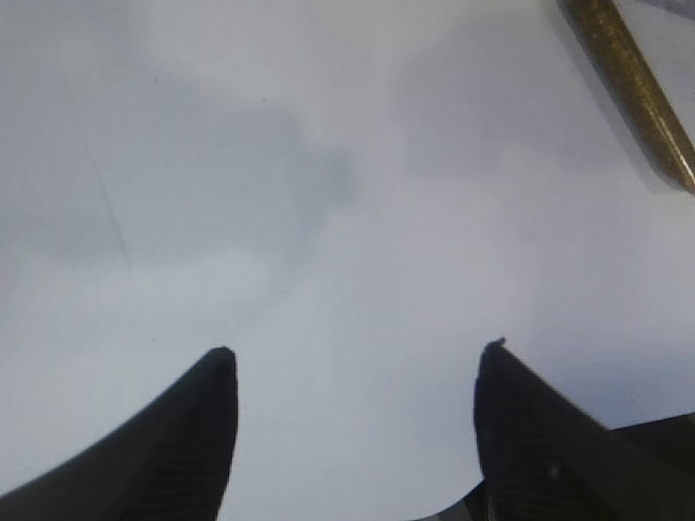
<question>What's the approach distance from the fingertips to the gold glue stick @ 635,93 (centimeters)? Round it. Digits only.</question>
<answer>12</answer>
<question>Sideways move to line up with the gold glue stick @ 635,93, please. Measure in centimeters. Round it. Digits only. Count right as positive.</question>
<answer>11</answer>
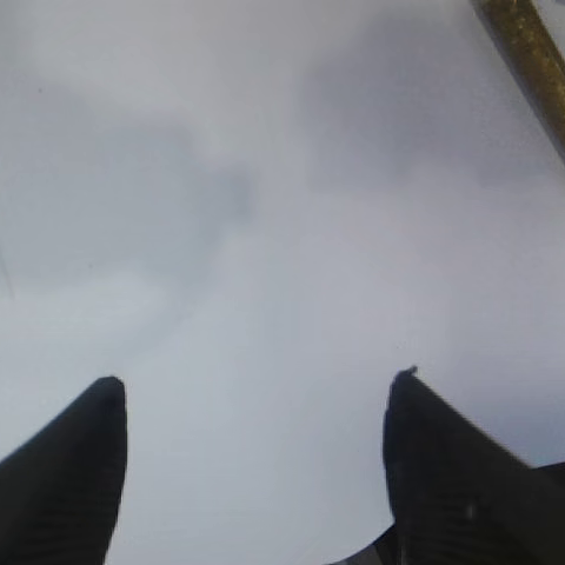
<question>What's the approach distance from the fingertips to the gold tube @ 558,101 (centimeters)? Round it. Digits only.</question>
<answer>12</answer>
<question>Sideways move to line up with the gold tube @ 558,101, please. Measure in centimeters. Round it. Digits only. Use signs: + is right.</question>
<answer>11</answer>
